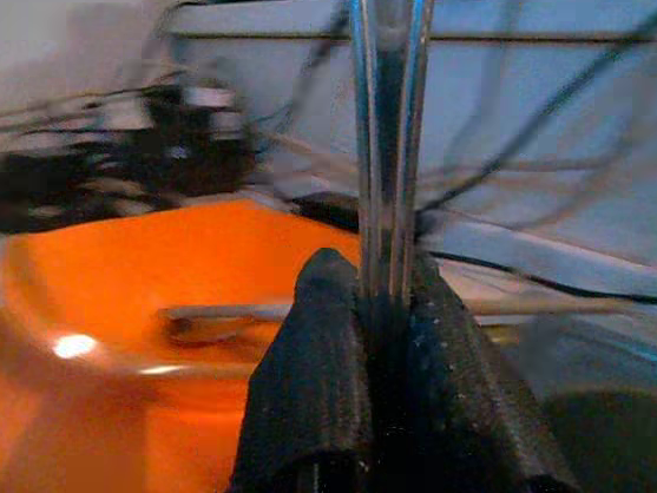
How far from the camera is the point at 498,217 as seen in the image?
0.42 metres

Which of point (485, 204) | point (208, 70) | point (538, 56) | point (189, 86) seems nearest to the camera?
point (538, 56)

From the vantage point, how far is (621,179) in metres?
0.35

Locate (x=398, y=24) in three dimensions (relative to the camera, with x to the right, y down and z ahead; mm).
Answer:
(9, -29, 61)

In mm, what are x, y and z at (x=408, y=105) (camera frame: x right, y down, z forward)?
(11, -19, 63)

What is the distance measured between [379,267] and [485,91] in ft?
1.23

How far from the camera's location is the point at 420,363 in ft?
0.21

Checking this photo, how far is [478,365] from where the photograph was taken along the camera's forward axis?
0.06m

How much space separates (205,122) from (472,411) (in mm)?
551

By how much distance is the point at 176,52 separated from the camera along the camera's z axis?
0.70 m

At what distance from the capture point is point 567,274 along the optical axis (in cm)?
38.5

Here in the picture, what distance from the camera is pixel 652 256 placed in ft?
1.16

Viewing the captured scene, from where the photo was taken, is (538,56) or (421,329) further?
(538,56)

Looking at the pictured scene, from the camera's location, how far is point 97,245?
265 millimetres

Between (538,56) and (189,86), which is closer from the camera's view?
(538,56)

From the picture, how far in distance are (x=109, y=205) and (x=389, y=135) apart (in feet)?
1.44

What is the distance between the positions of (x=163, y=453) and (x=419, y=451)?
0.15 meters

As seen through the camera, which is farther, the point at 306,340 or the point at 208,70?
the point at 208,70

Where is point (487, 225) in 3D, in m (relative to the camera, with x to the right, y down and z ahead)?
(0.145, -0.019, 0.428)

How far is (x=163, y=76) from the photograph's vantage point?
67.4 cm

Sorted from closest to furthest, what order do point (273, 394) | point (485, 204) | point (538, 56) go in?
point (273, 394), point (538, 56), point (485, 204)

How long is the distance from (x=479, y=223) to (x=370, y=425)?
0.40 m

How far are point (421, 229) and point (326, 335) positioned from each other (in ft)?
1.31
